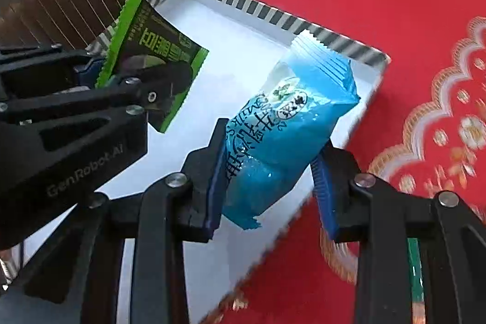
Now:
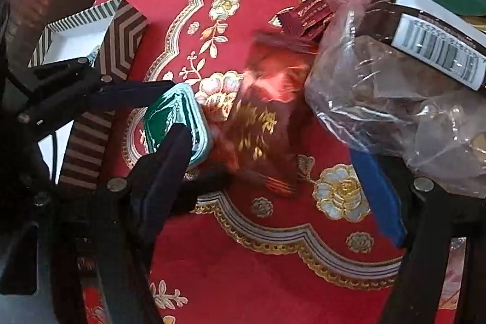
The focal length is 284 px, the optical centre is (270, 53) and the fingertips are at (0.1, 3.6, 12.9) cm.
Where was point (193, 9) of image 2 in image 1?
[439, 112]
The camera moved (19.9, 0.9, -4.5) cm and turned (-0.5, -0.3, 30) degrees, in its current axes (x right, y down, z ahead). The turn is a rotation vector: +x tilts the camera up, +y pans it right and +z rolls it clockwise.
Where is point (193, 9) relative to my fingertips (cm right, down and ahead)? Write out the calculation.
Match in image 1: (439, 112)
Lens distortion: too large to triangulate
Depth ≈ 22.9 cm
Right of the camera ≈ -6.4 cm
Down from the camera ≈ -3.6 cm
Offset = (right, down, depth) - fingertips = (-6.4, -3.6, 22.9) - (0.1, 3.6, 12.9) = (-6.5, -7.2, 10.0) cm
Between the fingers? no
